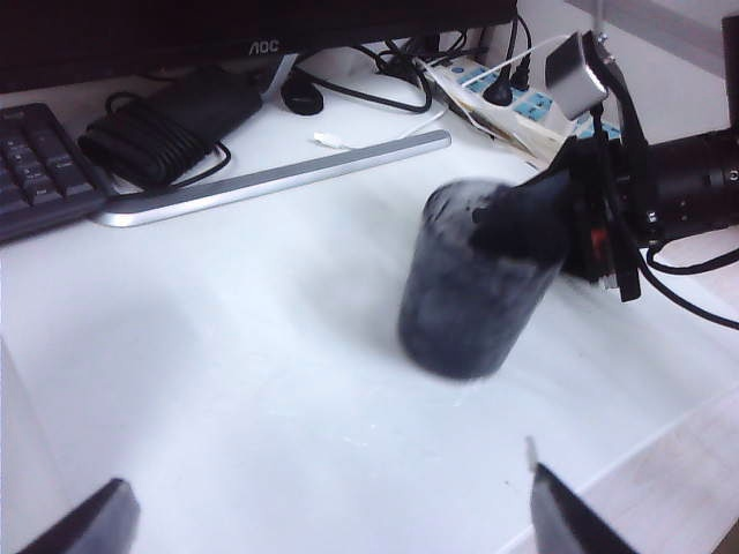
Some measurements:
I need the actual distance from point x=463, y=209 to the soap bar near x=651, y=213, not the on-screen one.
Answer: I can't spot any soap bar.
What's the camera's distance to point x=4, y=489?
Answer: It's about 23.2cm away.
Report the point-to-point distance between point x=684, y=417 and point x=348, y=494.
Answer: My estimate is 21.3cm.
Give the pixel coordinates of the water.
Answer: No water in view, so I can't say.
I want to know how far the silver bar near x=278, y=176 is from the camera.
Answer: I'd say 41.9cm.
